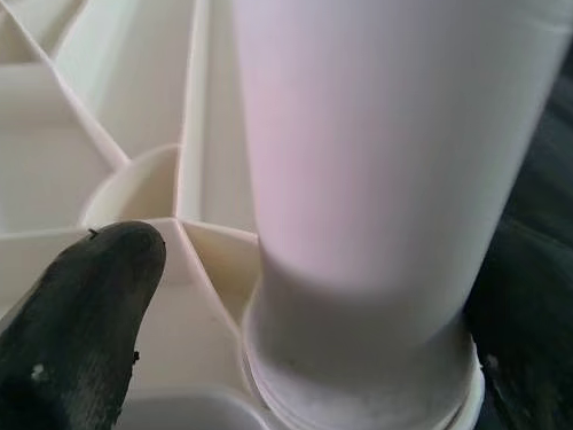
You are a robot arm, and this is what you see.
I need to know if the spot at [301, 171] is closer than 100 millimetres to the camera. Yep.
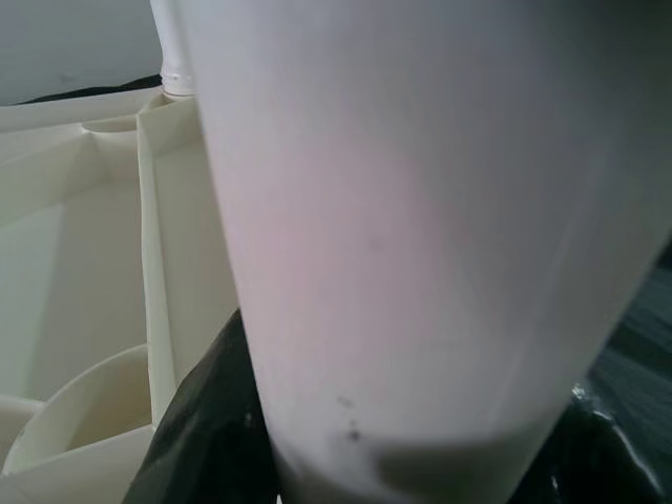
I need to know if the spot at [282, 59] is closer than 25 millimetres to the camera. Nope.
